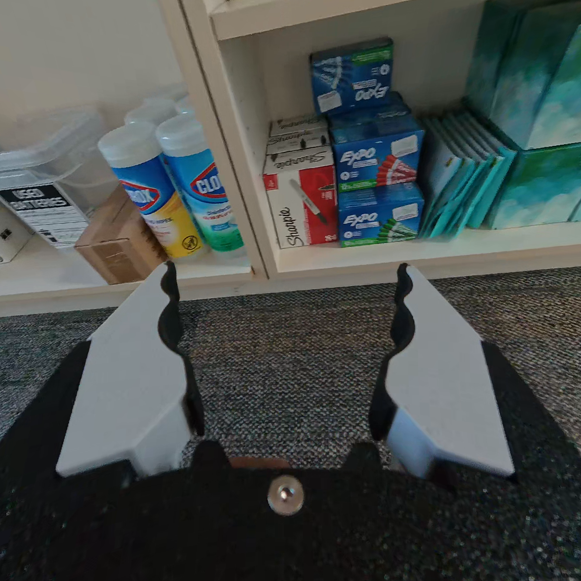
Looking at this photo, what's the depth of the surface at <429, 561>?
1: 0.043 meters
2: 0.023 meters
Answer: 1
The surface at <308, 326> or the surface at <142, 310>: which one is nearer the camera?
1: the surface at <142, 310>
2: the surface at <308, 326>
Answer: 1
Any idea how far the surface at <459, 251> is from the surface at <512, 78>?
1: 0.241 meters
2: 0.066 meters
3: 0.126 meters
4: 0.461 meters
Answer: 1
What distance separates the surface at <86, 428> from the camera?
1: 0.063 meters
2: 0.018 meters
3: 0.042 meters
4: 0.028 meters
Answer: 1
Give me the range from the camera to the surface at <79, 76>.
1: 0.538 meters
2: 0.178 meters
3: 0.310 meters
Answer: 1
Tell me how far into the scene the surface at <459, 251> sits, measured from the camera.
1: 0.737 meters
2: 0.481 meters
Answer: 2
Looking at this photo, what's the depth of the surface at <512, 78>?
1: 0.411 meters
2: 0.209 meters
Answer: 1
Distance of the surface at <308, 326> relative to the surface at <142, 310>?
1: 3.747 meters
2: 0.479 meters
3: 1.888 meters
4: 0.951 meters
Answer: 2
